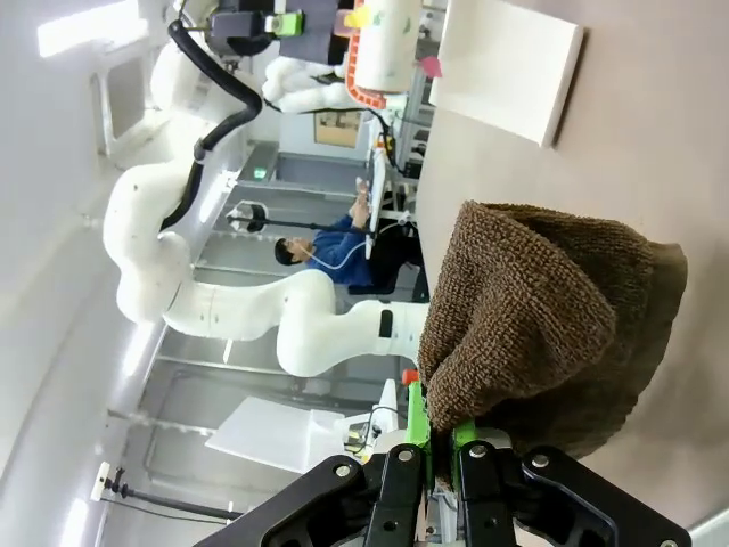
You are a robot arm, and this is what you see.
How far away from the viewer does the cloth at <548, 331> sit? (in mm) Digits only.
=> 94
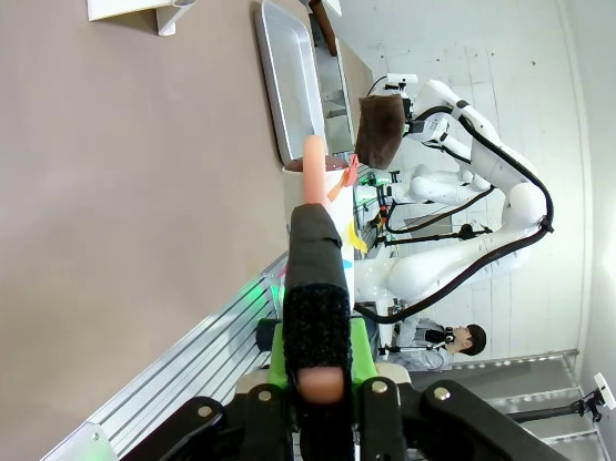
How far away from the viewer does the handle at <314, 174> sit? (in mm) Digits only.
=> 198
